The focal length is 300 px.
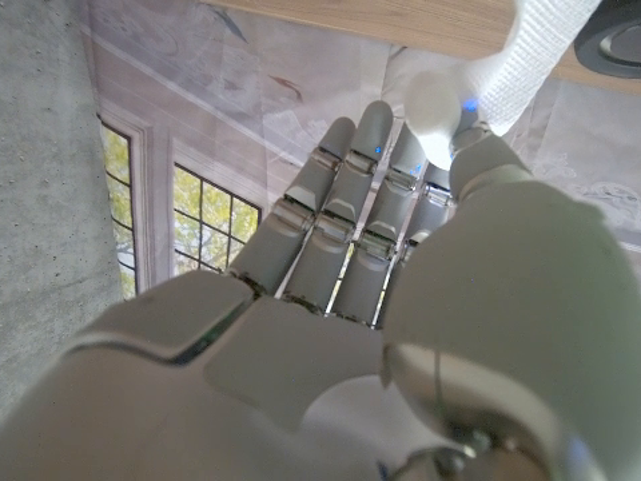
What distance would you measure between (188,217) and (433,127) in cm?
54.3

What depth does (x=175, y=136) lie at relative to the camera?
54.2cm

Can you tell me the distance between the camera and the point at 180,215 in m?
0.577

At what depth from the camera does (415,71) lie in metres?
0.450

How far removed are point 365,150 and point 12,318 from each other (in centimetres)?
76.7

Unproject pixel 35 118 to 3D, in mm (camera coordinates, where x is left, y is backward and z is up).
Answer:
(481, -598, 192)

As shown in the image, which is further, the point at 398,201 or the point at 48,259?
the point at 48,259

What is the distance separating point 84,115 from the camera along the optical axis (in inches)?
26.65

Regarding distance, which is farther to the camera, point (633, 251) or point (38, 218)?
point (38, 218)

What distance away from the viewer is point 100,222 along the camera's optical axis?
75.7 cm

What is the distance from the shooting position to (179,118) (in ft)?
1.747

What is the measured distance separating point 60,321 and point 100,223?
8.01 inches

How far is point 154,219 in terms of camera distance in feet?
1.949

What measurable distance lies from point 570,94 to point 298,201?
1.733 feet

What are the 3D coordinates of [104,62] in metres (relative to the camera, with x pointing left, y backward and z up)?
(0.339, -0.545, 0.263)

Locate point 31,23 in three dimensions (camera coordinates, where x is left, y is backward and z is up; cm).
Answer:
(45.7, -56.8, 32.2)

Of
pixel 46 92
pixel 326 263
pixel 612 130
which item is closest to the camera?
pixel 326 263

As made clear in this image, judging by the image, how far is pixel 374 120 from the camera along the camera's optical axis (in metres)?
0.131

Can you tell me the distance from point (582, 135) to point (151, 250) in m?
0.767

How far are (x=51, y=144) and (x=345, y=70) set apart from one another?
55.3 cm

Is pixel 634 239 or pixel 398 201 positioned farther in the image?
pixel 634 239

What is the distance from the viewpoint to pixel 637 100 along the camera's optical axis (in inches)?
15.53

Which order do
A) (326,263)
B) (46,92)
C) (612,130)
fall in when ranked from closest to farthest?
1. (326,263)
2. (612,130)
3. (46,92)
